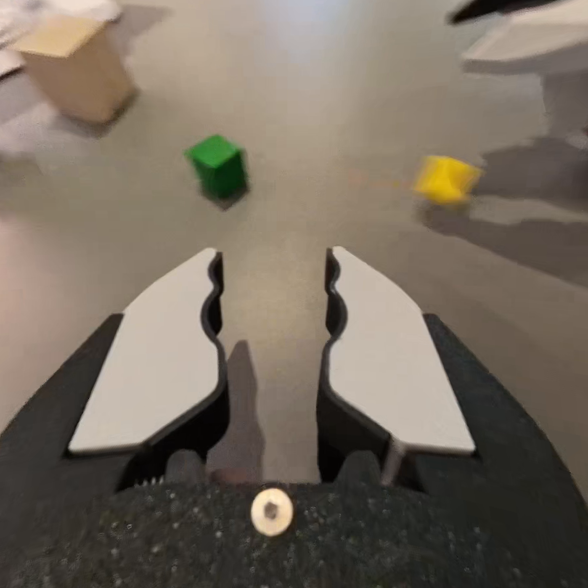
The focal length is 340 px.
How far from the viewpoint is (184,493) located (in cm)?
5.2

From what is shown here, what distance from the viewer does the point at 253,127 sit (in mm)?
248

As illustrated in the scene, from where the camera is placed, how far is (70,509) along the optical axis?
5.3 cm

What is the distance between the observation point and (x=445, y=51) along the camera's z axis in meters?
0.281

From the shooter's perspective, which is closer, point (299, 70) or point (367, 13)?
point (299, 70)

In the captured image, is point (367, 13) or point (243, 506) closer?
point (243, 506)

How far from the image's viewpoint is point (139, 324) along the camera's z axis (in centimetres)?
8.7

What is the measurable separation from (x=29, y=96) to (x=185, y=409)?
354 mm

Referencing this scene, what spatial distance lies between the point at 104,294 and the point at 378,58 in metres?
0.284

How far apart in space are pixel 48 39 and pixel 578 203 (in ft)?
1.195

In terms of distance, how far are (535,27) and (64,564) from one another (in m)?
0.207

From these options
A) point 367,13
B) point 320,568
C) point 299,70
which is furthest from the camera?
point 367,13

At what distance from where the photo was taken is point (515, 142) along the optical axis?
0.232 meters

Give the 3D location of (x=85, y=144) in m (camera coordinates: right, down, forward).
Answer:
(-0.162, -0.116, 0.245)

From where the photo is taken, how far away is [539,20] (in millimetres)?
131

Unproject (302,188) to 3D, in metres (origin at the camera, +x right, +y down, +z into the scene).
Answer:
(0.004, -0.071, 0.220)

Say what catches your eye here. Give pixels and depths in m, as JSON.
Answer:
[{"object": "green cube", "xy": [219, 166], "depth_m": 0.197}, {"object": "yellow cube", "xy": [444, 178], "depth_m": 0.186}, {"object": "biggest wooden cube", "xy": [77, 73], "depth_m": 0.220}]

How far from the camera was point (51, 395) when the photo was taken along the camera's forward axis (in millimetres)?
69
